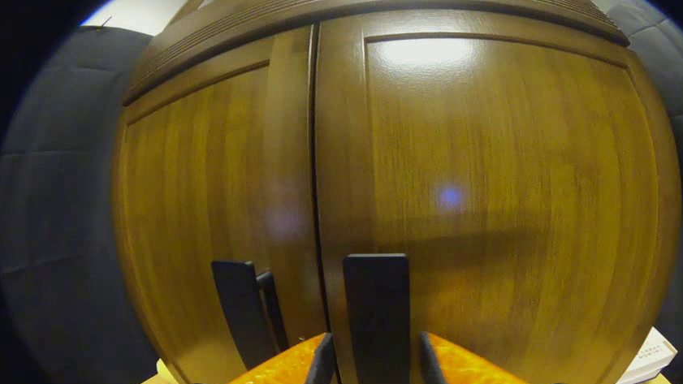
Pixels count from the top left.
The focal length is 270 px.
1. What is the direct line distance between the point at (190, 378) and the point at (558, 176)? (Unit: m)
~0.449m
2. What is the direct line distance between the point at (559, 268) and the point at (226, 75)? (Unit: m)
~0.289m
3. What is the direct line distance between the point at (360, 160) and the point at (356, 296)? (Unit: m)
~0.084m
